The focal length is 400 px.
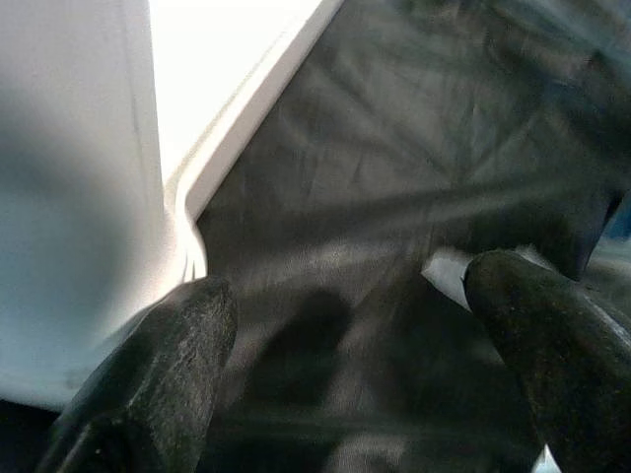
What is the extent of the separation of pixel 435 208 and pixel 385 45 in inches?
4.91

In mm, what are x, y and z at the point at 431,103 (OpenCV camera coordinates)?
(70, -83, 252)

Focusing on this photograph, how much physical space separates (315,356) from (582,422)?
0.100 m

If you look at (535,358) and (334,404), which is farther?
(334,404)

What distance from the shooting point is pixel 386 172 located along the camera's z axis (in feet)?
0.697

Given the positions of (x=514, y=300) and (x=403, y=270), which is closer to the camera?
(x=514, y=300)

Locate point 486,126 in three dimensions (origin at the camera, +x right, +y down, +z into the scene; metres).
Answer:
(0.108, -0.071, 0.258)

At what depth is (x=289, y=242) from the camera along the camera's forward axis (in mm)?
173

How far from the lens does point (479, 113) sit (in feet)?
0.861

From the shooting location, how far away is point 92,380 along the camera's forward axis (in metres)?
0.062

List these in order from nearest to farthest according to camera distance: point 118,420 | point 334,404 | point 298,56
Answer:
point 118,420, point 334,404, point 298,56

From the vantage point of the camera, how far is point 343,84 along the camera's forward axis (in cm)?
23.4

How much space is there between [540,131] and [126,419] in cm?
29.8

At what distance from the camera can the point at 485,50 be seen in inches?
11.77

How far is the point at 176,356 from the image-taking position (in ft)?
0.219

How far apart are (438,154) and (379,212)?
6.4 centimetres

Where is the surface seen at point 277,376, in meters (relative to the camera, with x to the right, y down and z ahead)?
(-0.015, 0.051, 0.143)

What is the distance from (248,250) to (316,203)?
42 millimetres

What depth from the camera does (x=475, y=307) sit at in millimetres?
95

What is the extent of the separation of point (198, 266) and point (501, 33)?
0.313 meters

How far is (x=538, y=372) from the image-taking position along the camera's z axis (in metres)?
0.073

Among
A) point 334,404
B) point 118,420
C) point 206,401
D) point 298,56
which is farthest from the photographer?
point 298,56

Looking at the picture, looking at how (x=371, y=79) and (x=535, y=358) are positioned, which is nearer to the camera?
(x=535, y=358)
